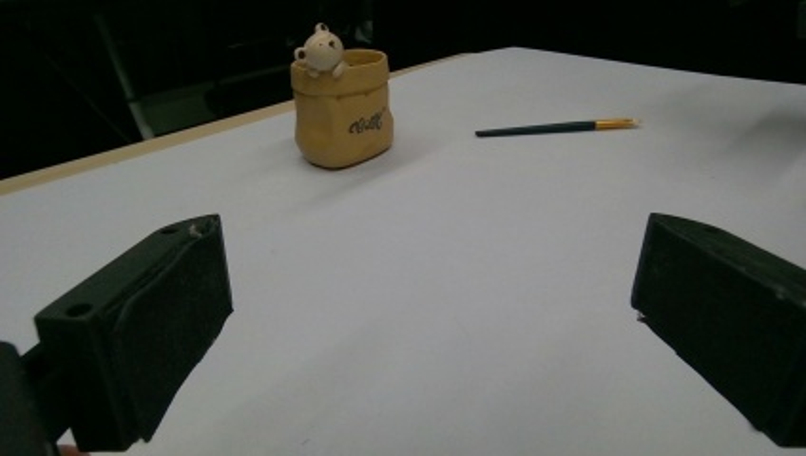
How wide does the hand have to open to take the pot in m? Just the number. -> 0.076
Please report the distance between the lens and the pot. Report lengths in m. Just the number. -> 0.312
